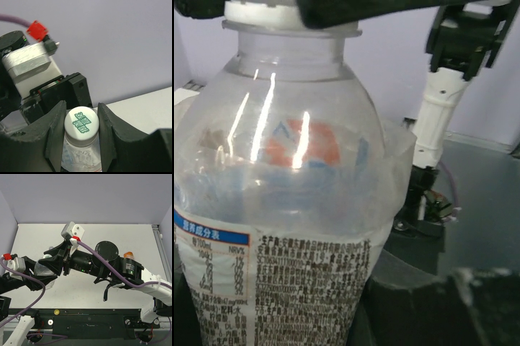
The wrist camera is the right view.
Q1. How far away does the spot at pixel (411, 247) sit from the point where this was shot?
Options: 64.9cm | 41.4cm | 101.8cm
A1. 64.9cm

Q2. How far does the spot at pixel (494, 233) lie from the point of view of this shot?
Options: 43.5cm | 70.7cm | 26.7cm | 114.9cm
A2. 70.7cm

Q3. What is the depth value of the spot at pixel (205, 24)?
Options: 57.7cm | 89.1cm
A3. 89.1cm

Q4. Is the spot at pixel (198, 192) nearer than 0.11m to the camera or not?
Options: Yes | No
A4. Yes

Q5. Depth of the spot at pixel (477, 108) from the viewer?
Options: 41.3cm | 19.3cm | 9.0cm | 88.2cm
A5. 88.2cm

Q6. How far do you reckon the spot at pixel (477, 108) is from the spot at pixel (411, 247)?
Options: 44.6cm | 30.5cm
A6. 44.6cm

